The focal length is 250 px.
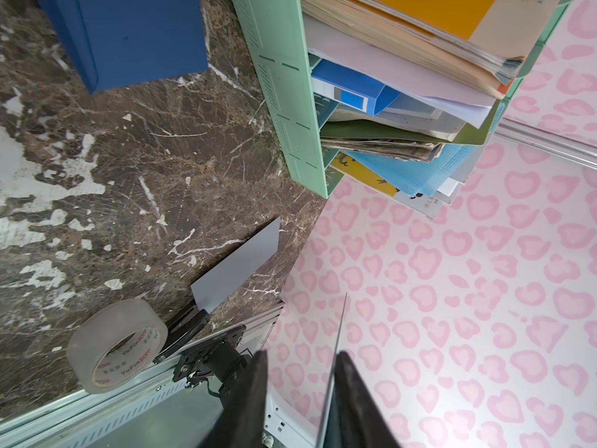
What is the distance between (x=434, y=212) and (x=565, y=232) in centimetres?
45.5

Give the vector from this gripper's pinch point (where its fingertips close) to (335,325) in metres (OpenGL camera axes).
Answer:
(0.119, -0.256, -0.711)

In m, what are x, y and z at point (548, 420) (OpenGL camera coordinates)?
(0.590, -0.433, -0.578)

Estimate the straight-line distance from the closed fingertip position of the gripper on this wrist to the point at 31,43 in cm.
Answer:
25.4

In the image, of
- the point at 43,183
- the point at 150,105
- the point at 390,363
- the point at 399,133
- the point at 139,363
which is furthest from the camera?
the point at 390,363

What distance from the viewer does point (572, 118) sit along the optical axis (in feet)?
1.67

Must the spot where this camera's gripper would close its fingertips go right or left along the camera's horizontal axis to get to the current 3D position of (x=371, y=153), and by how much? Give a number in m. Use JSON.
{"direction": "right", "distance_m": 0.096}

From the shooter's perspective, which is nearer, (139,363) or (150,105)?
(150,105)

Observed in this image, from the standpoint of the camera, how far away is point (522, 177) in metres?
0.62

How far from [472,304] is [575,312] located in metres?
0.20

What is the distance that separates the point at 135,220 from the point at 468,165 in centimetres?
44.5

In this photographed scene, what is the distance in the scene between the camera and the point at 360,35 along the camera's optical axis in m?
0.25

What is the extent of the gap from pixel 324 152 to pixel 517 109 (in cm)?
50.6

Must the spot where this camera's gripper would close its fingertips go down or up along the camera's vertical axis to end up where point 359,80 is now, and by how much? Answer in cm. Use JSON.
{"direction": "up", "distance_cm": 18.8}

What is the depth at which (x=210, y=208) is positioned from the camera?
1.213 feet

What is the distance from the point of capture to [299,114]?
32.9cm

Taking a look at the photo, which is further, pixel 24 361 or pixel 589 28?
pixel 589 28

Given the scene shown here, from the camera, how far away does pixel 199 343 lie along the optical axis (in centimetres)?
52.8

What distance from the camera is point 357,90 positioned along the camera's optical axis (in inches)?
10.01

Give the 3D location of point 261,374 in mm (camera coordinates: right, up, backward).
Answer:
(-12, -44, -79)

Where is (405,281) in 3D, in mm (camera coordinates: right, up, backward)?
(314, -158, -728)

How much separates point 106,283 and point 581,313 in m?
0.92

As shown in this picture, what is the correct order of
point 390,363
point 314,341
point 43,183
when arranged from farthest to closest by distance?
1. point 314,341
2. point 390,363
3. point 43,183

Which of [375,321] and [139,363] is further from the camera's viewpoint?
[375,321]

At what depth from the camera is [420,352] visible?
70.1 centimetres

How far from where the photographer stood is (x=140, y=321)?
31.7 cm

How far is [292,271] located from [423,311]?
419 mm
